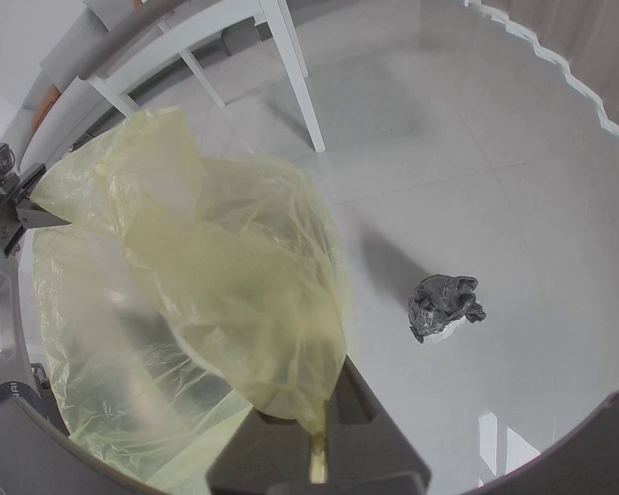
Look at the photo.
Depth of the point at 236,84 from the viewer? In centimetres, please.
73.0 cm

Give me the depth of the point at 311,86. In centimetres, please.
60.7 cm

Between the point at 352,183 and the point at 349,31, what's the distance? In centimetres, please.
81.6 cm

